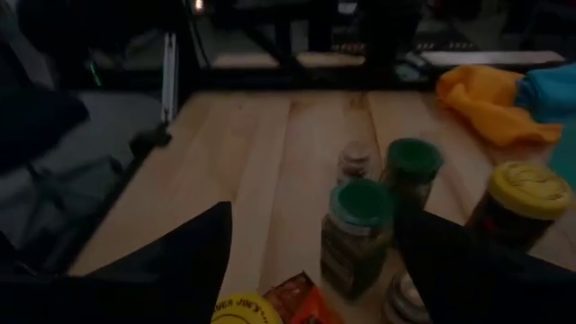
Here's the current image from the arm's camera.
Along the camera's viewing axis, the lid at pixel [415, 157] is 9 inches out.
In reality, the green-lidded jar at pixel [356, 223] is 2 inches wide.
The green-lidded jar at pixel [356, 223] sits 8 inches from the camera.
